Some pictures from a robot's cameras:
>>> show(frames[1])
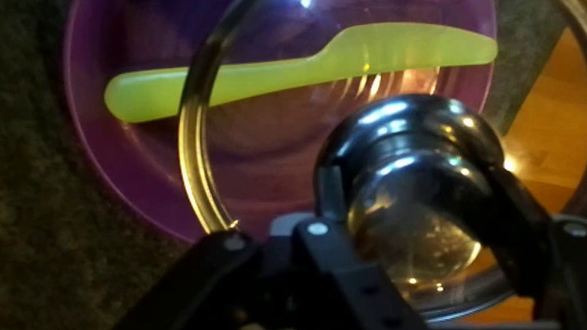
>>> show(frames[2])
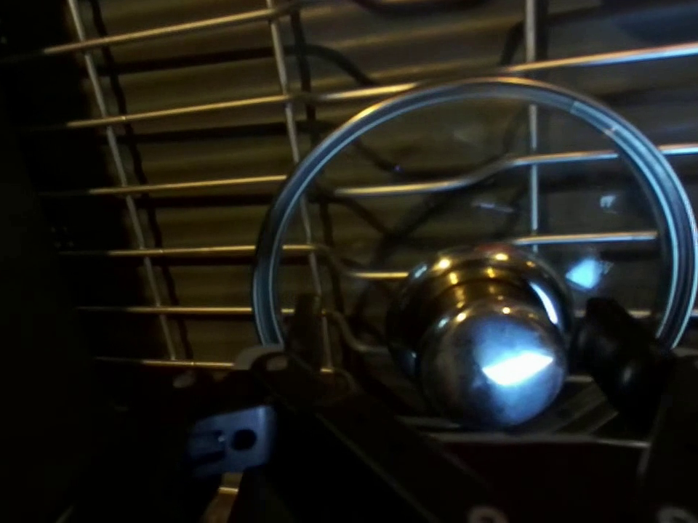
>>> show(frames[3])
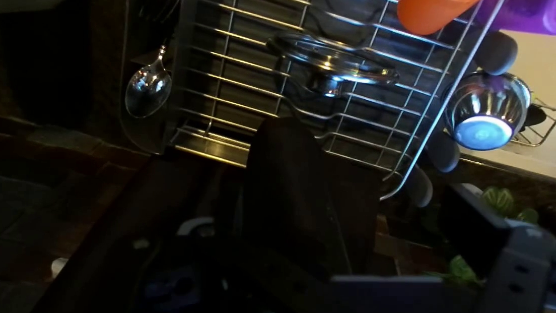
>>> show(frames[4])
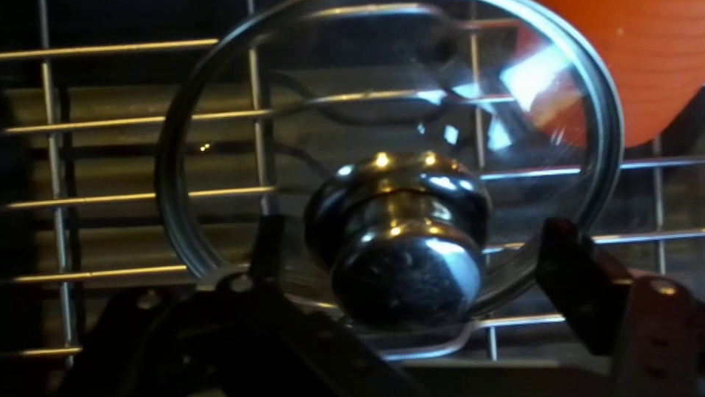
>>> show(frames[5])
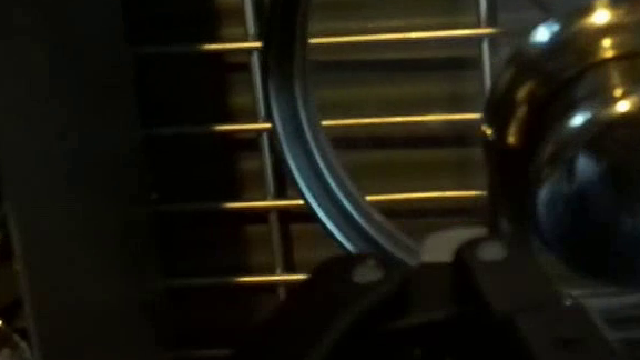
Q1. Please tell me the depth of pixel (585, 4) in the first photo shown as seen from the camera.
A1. around 16.8 cm

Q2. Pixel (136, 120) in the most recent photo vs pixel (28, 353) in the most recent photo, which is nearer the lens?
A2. pixel (28, 353) in the most recent photo

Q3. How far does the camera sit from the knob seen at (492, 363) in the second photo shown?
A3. around 14.6 cm

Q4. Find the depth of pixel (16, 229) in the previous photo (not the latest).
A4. around 22.4 cm

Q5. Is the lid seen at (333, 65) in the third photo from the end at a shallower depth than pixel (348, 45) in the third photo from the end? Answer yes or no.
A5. yes

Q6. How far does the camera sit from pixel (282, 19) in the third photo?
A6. around 47.0 cm

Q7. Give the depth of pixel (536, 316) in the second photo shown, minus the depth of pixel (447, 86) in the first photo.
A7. -10.8 cm

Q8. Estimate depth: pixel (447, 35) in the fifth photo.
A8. around 29.7 cm

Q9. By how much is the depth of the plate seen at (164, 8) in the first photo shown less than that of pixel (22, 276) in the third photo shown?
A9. 19.5 cm

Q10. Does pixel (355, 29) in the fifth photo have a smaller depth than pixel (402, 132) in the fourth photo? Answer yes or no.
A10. no

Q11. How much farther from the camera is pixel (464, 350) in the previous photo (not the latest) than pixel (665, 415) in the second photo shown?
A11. 14.8 cm

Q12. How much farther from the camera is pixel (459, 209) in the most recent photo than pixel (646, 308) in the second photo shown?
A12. 10.8 cm

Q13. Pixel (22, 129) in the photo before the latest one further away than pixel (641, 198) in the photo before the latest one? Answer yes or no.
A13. no

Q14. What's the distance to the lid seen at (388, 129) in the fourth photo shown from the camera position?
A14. around 23.8 cm

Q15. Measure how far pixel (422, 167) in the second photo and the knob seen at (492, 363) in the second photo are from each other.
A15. around 10.1 cm

